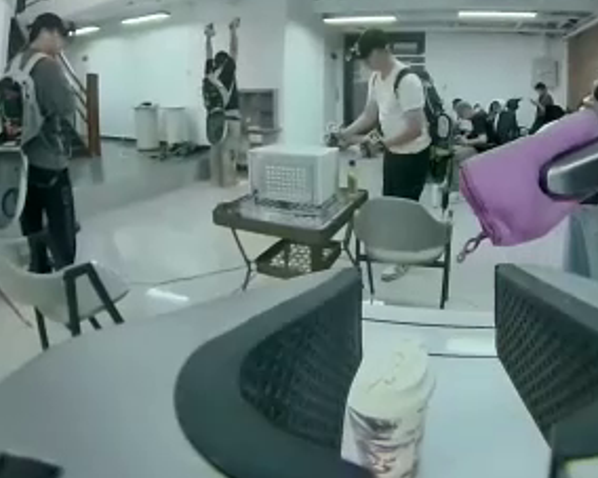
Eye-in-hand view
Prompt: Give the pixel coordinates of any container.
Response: (386, 409)

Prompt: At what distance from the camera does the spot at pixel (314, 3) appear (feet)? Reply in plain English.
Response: Estimated at 15.3 feet.

